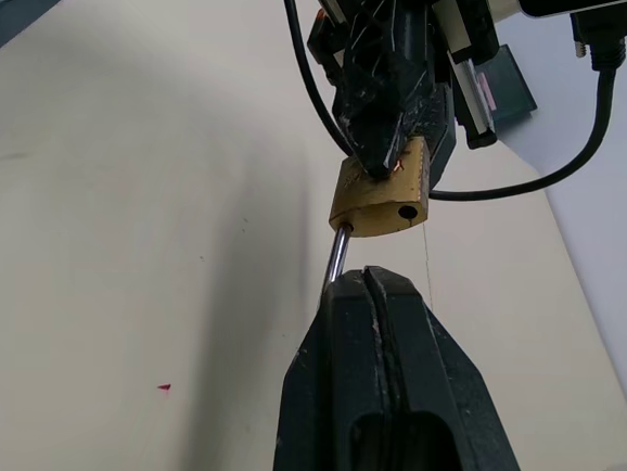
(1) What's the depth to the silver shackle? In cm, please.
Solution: 11.8
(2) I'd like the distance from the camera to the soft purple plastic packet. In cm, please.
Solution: not visible
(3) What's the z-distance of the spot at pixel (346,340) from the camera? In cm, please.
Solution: 6.6
